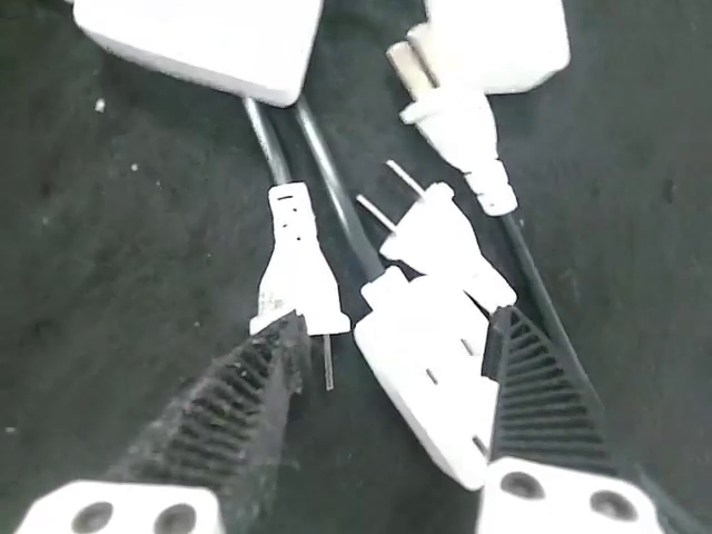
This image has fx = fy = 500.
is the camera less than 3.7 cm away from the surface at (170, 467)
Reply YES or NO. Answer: NO
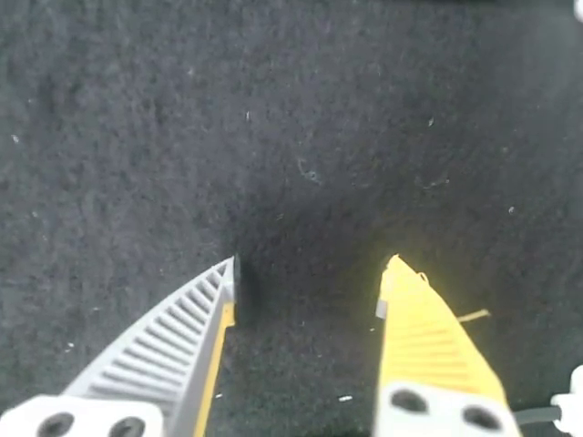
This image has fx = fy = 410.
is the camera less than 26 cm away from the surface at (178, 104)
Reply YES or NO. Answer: YES
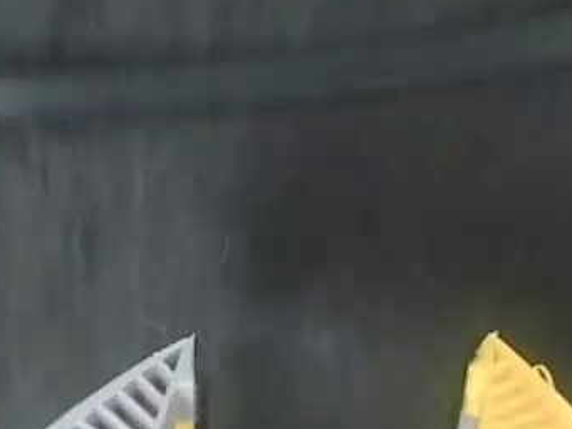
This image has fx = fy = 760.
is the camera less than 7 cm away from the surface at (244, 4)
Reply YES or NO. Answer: NO
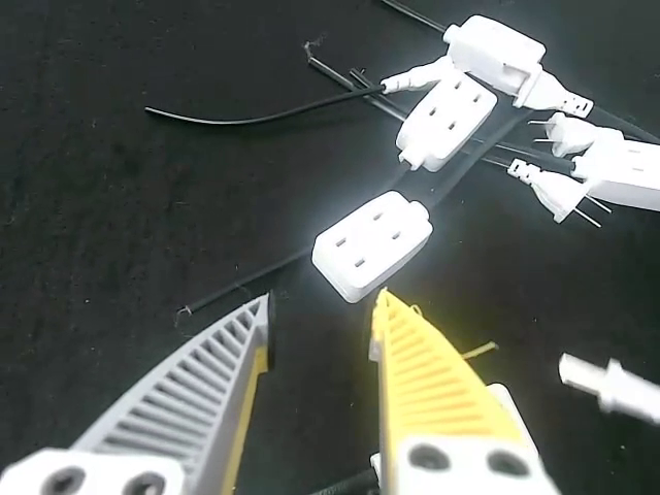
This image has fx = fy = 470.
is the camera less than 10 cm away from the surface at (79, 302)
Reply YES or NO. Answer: NO
